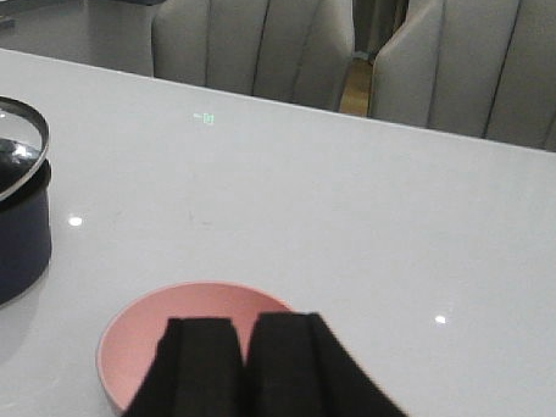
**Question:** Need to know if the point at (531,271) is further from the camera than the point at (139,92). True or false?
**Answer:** false

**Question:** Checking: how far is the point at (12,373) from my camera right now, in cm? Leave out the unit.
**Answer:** 40.8

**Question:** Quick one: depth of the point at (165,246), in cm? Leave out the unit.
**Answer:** 56.3

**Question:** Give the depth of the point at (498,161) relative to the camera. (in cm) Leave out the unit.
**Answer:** 81.4

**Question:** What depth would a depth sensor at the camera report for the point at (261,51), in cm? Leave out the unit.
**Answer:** 143.6

